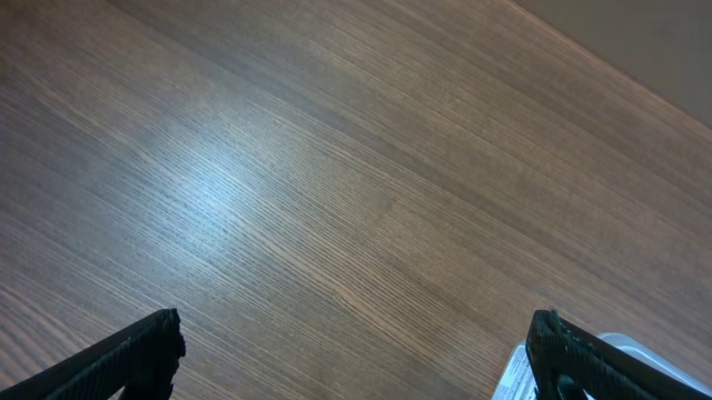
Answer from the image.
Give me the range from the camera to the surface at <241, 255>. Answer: Its depth is about 29 centimeters.
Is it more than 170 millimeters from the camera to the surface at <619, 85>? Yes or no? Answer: Yes
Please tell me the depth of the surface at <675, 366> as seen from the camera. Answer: About 31 centimeters from the camera.
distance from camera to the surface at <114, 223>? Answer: It's 28 centimeters away.
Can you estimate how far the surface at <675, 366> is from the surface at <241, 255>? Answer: Approximately 39 centimeters.
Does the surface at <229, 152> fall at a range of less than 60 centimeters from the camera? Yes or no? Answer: Yes
